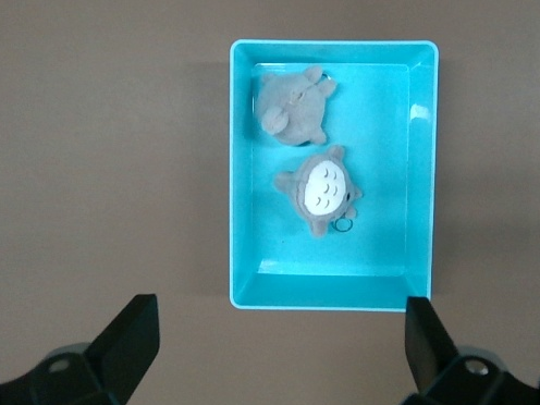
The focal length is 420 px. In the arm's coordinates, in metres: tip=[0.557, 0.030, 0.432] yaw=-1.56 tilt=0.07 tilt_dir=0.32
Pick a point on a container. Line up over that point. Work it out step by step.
Container: at (331, 45)
Spot straight below the gripper: (307, 205)
Error right in the picture: about 0.033 m
Error up in the picture: about 0.192 m
Picture right, in the arm's axes = (cos(yaw), sin(yaw)) = (cos(-1.56), sin(-1.56)) = (0.011, -1.000)
Picture up, in the arm's axes = (-sin(yaw), cos(yaw)) = (1.000, 0.011)
Move = error right * picture right + error up * picture up = 0.033 * (0.011, -1.000) + 0.192 * (1.000, 0.011) = (0.192, -0.031) m
Goal = tip + move = (0.557, 0.030) + (0.192, -0.031) = (0.749, -0.001) m
Distance to move = sqrt(0.192^2 + (-0.031)^2) = 0.194 m
Already lined up (within 0.02 m)? 0.194 >= 0.02, so no
